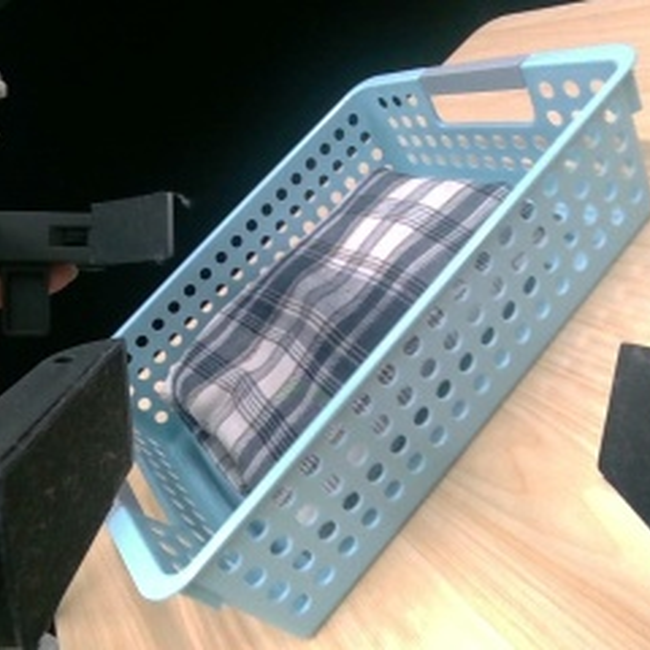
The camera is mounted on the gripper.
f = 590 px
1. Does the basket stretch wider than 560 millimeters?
no
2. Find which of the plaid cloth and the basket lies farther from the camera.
the plaid cloth
